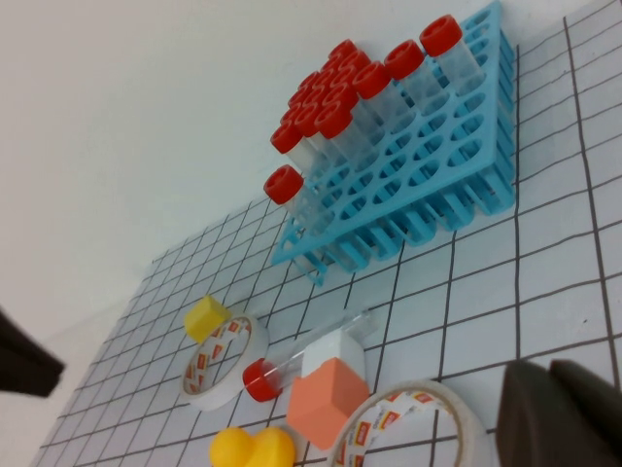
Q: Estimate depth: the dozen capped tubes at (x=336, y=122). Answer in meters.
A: roughly 0.456 m
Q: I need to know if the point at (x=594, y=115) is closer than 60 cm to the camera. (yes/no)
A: yes
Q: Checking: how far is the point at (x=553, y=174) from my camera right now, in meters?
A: roughly 0.392 m
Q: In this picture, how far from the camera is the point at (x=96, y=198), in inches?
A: roughly 34.7 in
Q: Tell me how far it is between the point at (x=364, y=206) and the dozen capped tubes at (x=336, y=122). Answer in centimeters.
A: roughly 7.5 cm
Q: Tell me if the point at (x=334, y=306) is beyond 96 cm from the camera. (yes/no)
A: no
